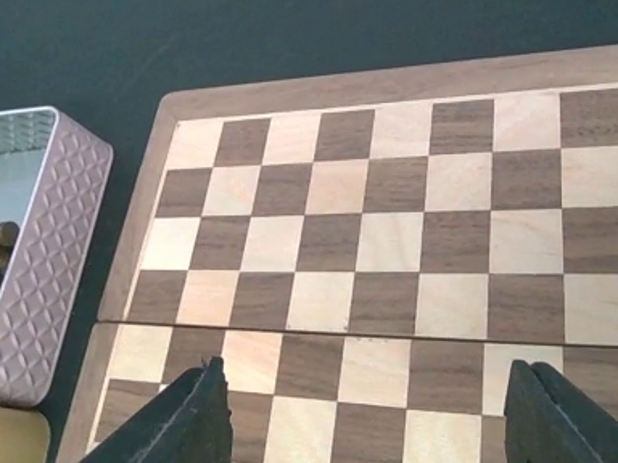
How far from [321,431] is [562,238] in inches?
5.11

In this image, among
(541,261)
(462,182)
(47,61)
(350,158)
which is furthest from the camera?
(47,61)

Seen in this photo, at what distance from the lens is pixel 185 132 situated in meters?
0.372

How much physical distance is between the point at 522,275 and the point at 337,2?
22.7 cm

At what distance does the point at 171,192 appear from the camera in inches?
14.07

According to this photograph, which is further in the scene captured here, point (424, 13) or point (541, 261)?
point (424, 13)

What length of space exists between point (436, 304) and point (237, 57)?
9.03 inches

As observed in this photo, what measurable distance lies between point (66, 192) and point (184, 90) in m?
0.100

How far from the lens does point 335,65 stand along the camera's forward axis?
37.7 cm

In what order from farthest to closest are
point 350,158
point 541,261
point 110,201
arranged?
1. point 110,201
2. point 350,158
3. point 541,261

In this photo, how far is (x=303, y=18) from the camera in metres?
0.404

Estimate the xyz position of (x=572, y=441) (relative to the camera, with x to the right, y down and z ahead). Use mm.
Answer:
(29, 23, 68)

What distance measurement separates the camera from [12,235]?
1.363 feet

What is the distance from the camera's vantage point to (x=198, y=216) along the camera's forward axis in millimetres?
342

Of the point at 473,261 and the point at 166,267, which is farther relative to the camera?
the point at 166,267

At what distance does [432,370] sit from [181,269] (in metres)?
0.142

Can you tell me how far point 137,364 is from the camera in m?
0.321

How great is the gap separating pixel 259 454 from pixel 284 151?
149mm

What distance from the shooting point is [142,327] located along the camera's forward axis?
329 mm

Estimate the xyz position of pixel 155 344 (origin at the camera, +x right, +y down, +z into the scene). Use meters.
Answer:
(-0.076, 0.056, 0.322)

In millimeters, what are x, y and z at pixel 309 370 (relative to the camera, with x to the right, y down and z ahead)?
(1, 61, 284)

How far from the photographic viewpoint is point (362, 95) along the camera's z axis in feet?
1.082

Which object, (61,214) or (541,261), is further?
(61,214)
